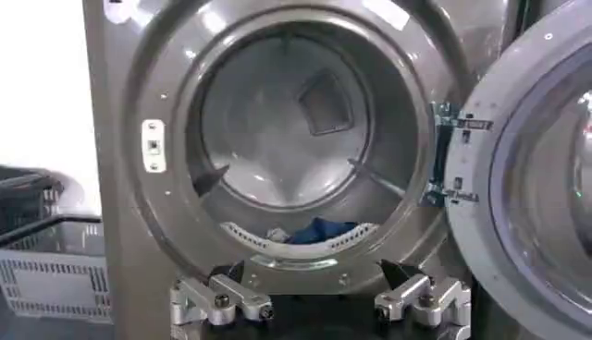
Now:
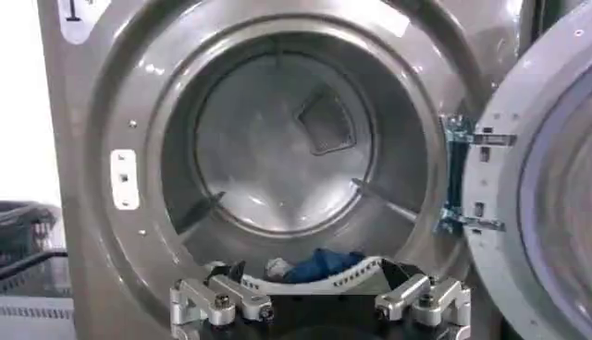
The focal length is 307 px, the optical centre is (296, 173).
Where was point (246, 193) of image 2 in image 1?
[248, 169]
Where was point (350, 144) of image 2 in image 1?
[347, 126]
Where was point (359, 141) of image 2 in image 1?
[356, 124]
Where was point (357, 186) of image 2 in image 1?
[353, 165]
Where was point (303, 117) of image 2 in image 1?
[304, 99]
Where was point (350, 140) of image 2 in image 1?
[347, 123]
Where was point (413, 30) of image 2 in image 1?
[411, 25]
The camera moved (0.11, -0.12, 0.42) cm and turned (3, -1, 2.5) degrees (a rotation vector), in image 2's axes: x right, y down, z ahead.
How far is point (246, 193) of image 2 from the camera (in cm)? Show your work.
Match in image 1: (248, 169)
Lens distortion: small
Corrected for the turn = (248, 169) rotated by (-3, 1, -2.5) degrees = (254, 187)
Parallax in x = 254 − 246 = 8 px, too small to triangulate
Estimated depth ≈ 7.7 cm
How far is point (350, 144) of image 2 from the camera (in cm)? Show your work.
Match in image 1: (347, 126)
Lens distortion: small
Corrected for the turn = (347, 126) rotated by (-3, 1, -2.5) degrees = (350, 140)
Parallax in y = 140 − 144 = -4 px, too small to triangulate
Estimated depth ≈ 7.6 cm
